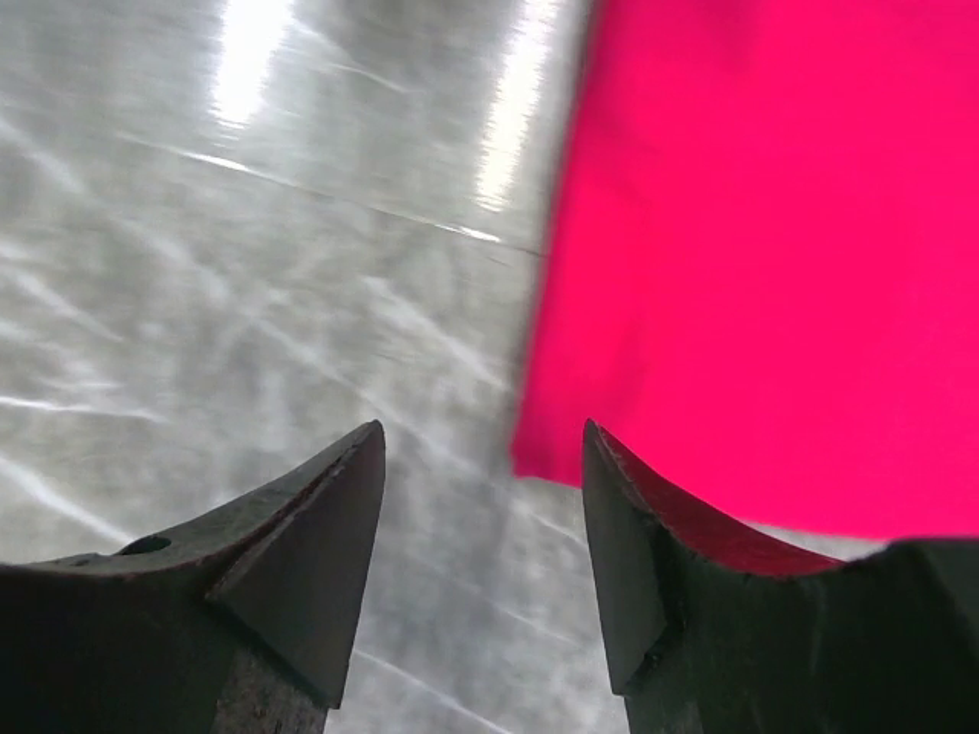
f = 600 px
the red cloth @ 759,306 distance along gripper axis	6.0 cm.
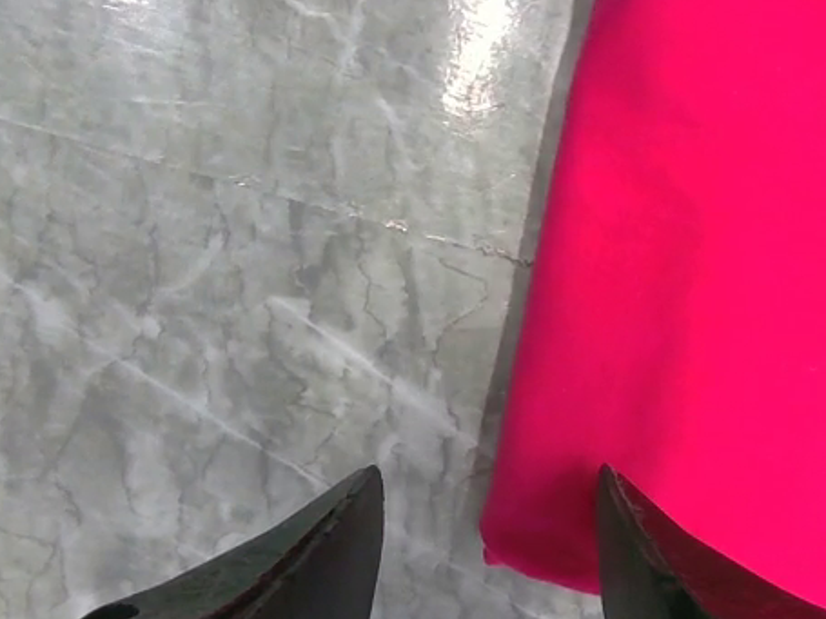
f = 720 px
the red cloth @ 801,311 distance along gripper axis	4.0 cm.
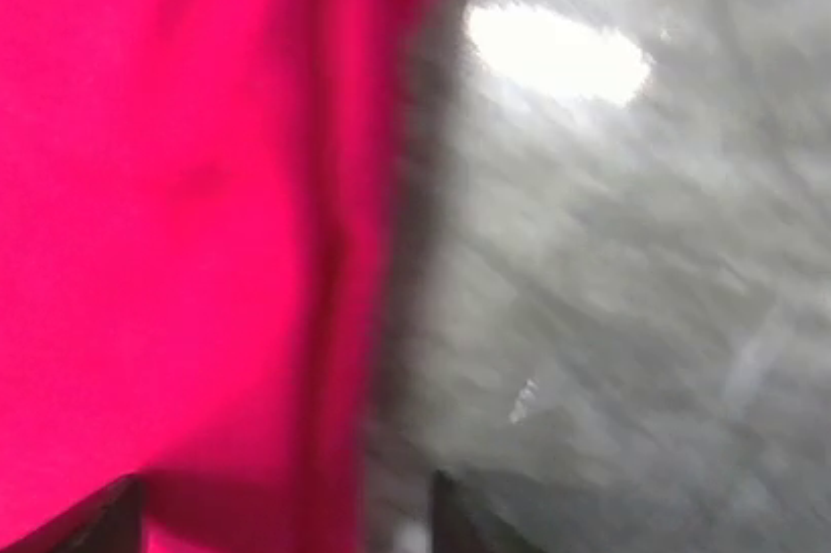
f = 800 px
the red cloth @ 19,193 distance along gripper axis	4.5 cm.
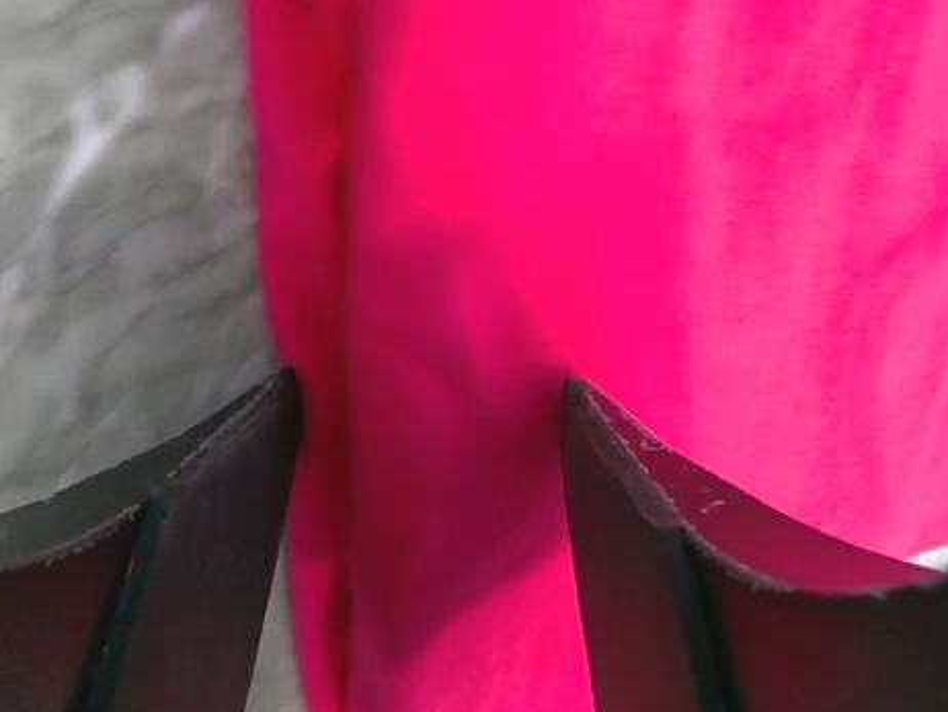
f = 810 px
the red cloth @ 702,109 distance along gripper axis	6.2 cm.
